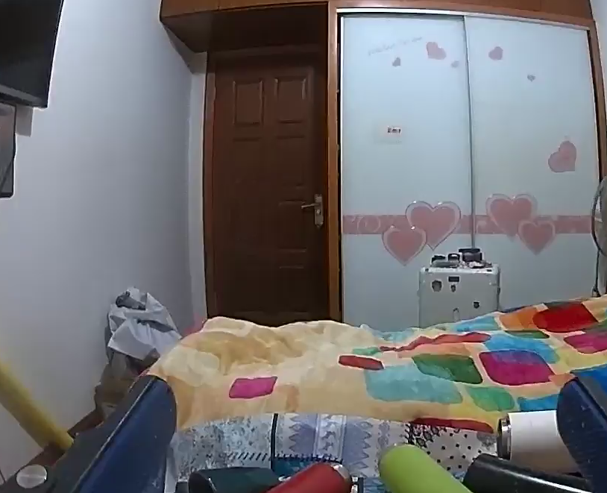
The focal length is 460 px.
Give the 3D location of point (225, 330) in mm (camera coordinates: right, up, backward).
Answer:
(-187, -197, -1067)

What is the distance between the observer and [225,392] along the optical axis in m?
0.838

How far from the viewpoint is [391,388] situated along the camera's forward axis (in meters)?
0.794

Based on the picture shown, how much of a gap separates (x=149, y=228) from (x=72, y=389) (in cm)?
107.1

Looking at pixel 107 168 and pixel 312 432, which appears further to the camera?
pixel 107 168

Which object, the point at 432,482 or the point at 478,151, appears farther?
the point at 478,151

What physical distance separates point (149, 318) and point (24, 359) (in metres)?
0.667

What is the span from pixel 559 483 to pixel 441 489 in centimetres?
11.6

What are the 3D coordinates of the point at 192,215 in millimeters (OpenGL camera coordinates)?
(-754, 205, -3053)

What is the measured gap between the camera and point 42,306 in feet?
4.771

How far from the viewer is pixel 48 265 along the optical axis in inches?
59.65

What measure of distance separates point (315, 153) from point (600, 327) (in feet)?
7.175

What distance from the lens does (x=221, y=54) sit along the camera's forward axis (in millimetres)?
2993

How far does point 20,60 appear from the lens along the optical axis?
117.4 centimetres

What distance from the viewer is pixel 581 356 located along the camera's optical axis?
0.918 m

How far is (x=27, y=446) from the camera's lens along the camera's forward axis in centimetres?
126.9

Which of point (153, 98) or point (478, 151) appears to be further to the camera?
point (153, 98)

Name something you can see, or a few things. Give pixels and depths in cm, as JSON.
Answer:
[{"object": "yellow foam tube", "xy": [15, 397], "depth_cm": 121.8}, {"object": "colourful blanket", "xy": [516, 365], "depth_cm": 91.7}]
